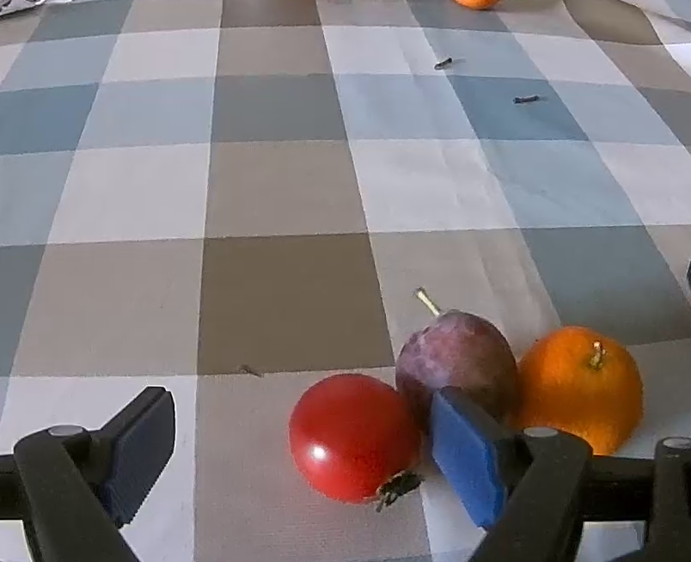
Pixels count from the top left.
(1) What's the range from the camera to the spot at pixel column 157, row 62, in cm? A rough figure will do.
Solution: 33 centimeters
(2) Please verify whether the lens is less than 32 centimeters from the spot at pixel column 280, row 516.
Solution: Yes
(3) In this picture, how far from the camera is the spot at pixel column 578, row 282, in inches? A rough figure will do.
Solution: 9 inches
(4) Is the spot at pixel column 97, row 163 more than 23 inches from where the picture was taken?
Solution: No
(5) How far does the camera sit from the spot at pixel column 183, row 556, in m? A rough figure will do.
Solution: 0.16 meters
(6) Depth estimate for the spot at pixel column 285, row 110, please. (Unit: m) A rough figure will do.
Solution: 0.31 meters
